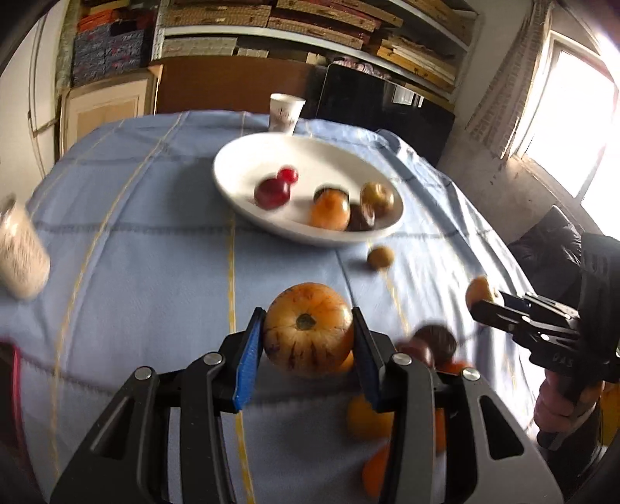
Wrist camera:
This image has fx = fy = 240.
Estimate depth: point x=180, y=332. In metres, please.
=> 0.156
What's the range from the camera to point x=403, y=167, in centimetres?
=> 48.3
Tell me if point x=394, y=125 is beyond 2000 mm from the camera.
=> no
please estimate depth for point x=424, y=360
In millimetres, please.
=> 128
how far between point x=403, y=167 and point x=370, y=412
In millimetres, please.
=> 502
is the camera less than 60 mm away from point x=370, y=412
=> no
